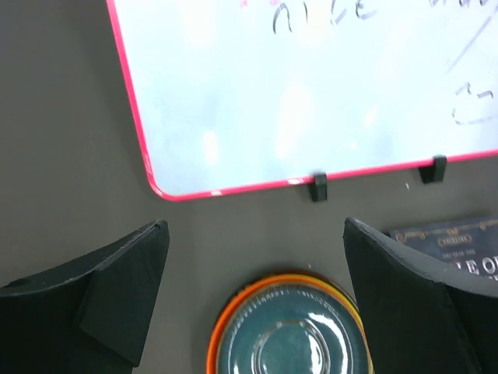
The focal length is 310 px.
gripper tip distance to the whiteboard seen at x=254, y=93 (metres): 0.170
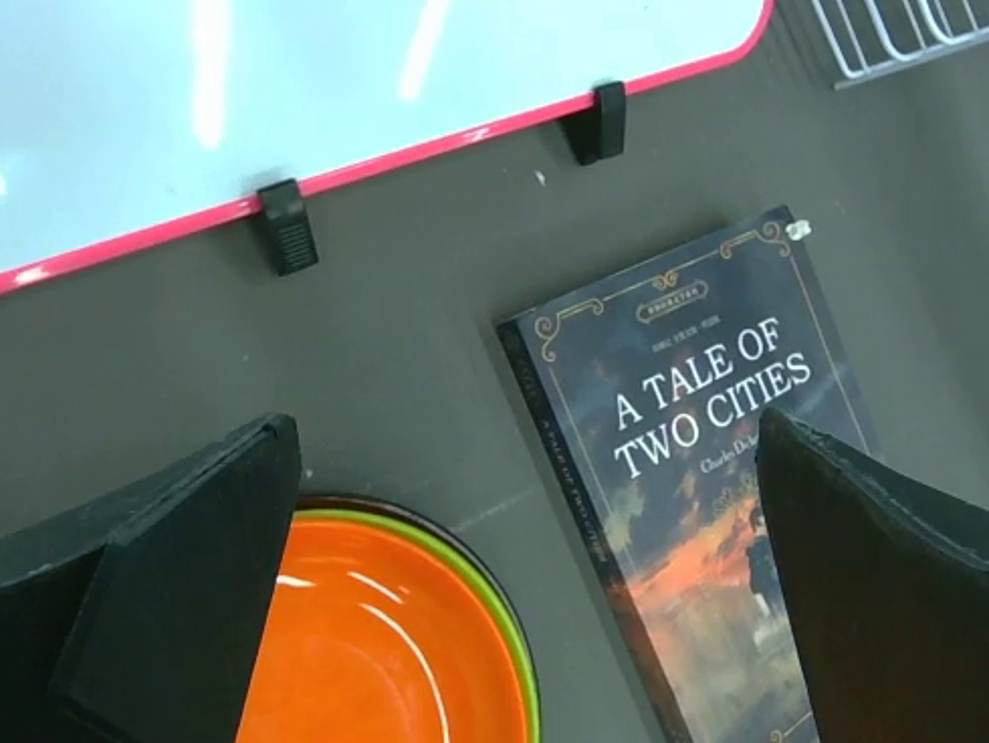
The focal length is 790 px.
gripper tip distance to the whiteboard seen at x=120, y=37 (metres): 0.161
